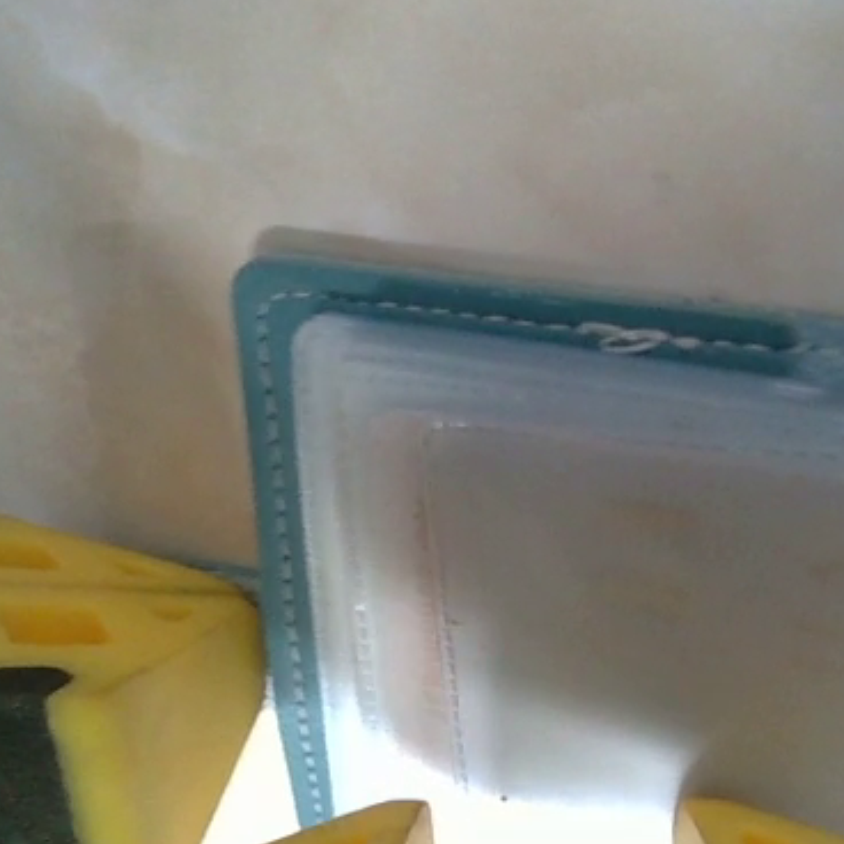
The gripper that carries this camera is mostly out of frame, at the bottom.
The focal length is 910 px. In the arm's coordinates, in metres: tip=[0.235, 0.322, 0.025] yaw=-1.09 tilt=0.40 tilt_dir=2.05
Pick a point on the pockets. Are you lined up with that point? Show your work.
Pockets: pixel (735, 585)
Going straight down, the gripper lands at: (595, 770)
Offset right in the image: about 0.013 m
Offset up in the image: about 0.026 m
Image right, in the arm's axes = (cos(yaw), sin(yaw)) = (cos(-1.09), sin(-1.09)) = (0.462, -0.887)
Image up, in the arm's axes = (-sin(yaw), cos(yaw)) = (0.887, 0.462)
Move = offset right * image right + offset up * image up = 0.013 * (0.462, -0.887) + 0.026 * (0.887, 0.462) = (0.029, 0.000) m
Target = tip + move = (0.235, 0.322) + (0.029, 0.000) = (0.264, 0.322) m
Length of the move = sqrt(0.029^2 + 0.000^2) = 0.029 m
Lined up (within 0.02 m)? 0.029 >= 0.02, so no
